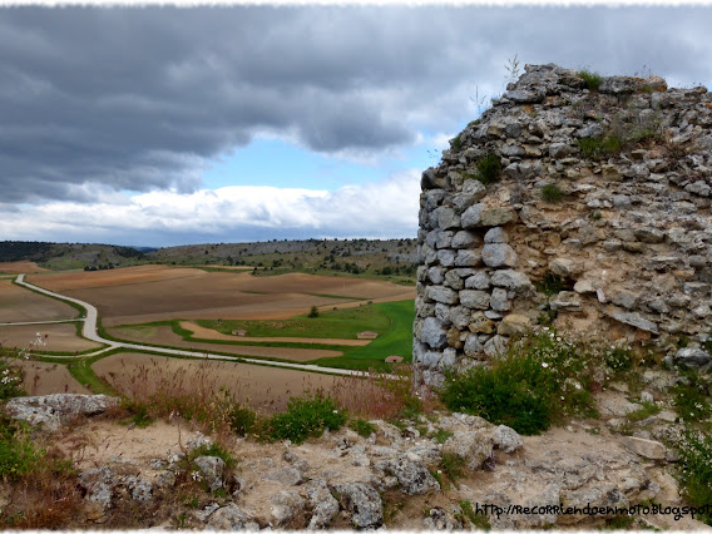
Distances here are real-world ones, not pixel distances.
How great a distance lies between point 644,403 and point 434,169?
6125 mm

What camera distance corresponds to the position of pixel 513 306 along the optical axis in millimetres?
8171

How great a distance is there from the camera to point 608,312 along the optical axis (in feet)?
24.7

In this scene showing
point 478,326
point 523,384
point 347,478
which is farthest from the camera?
point 478,326

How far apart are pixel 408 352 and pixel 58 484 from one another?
28178 millimetres

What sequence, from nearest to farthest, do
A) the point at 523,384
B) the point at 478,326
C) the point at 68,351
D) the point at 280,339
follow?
the point at 523,384 < the point at 478,326 < the point at 68,351 < the point at 280,339

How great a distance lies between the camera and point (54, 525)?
3.42 metres

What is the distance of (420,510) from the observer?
4.22m

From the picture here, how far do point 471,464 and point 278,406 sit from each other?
356cm

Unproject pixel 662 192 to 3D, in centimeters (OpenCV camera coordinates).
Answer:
(545, -132, 792)

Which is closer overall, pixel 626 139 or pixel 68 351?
pixel 626 139

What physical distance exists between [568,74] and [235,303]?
45057 mm

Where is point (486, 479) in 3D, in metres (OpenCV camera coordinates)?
(1.43, 2.31, 4.88)

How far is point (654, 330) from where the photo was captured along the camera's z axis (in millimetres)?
7045

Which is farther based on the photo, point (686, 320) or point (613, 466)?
point (686, 320)

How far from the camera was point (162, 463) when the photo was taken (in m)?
4.27

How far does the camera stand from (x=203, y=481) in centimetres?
406

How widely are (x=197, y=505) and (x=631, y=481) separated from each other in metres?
4.58

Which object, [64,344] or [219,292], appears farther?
[219,292]

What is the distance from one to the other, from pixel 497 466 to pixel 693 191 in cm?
605

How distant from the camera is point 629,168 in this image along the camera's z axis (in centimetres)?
828

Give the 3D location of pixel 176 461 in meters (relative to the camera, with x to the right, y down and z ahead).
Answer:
(-1.68, 1.82, 4.23)

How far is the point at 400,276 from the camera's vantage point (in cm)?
7245
